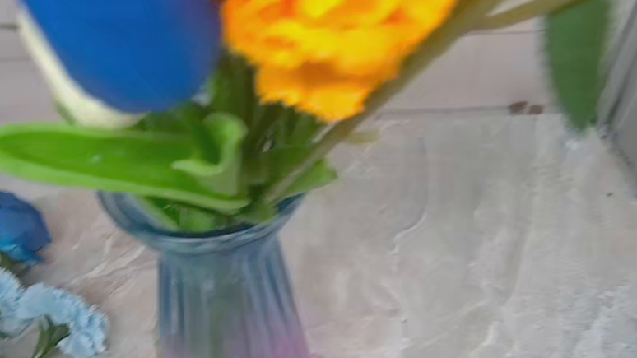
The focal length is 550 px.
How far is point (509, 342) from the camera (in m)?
0.435
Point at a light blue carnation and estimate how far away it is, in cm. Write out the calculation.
Location: (45, 301)
Edge pixels: (23, 291), (106, 348)
Span in the image = sqrt((106 - 23)**2 + (348 - 291)**2) = 101 px
Actual span ~ 7.6 cm
Depth = focal length * actual span / span in the image = 550 * 7.6 / 101 = 41.4 cm
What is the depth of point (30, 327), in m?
0.464
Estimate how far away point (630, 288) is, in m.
0.464
